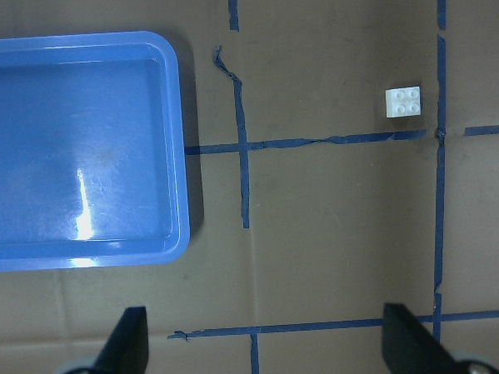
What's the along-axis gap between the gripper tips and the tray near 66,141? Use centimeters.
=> about 31.2 cm
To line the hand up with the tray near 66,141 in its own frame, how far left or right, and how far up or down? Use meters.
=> 0.215 m to the left / 0.069 m up
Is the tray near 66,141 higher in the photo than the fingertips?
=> yes
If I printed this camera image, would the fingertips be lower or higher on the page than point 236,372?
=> higher
